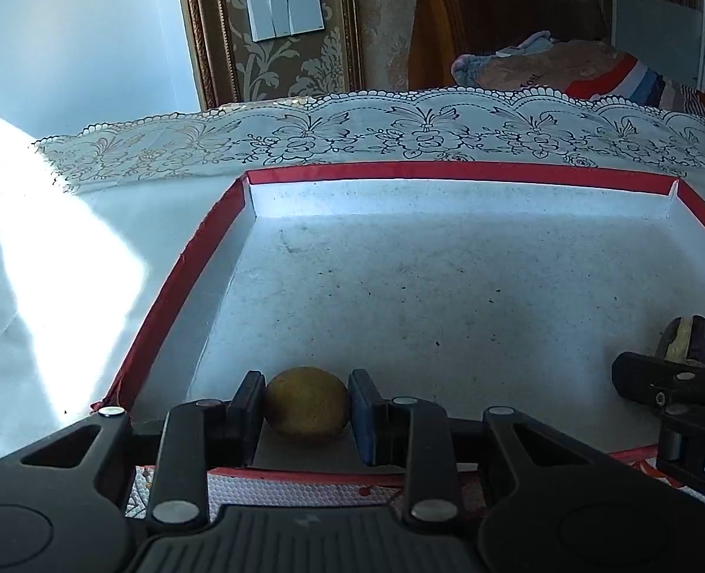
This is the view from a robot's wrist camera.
<question>In this picture, how far from the camera is the spot at pixel (229,68) in millimeters? Number only.</question>
<answer>704</answer>
<question>farther from camera: the red-rimmed tray at (429,171) or the round yellow-brown fruit at (307,403)?</question>
<answer>red-rimmed tray</answer>
<question>Need depth of the spot at pixel (618,465) from the camera. Give it in millimeters. Number only.</question>
<answer>68</answer>
<question>closest to cam between the spot at pixel (87,191) and the spot at pixel (550,439)?</question>
<answer>spot at pixel (550,439)</answer>
<question>Where along the depth axis is the spot at pixel (122,374), counting from the camera in millimeters? Number only.</question>
<answer>145</answer>
<question>Tell me the distance between the camera and the spot at pixel (450,342). Give it in millimeters. Number only.</question>
<answer>197</answer>
<question>Checking: how far is the spot at pixel (29,3) from my camera right now in millimeters? Number only.</question>
<answer>449</answer>
<question>How much distance lies between the spot at pixel (550,439) and the red-rimmed tray at (429,171), point to point in millimeters? Number only.</question>
<answer>213</answer>
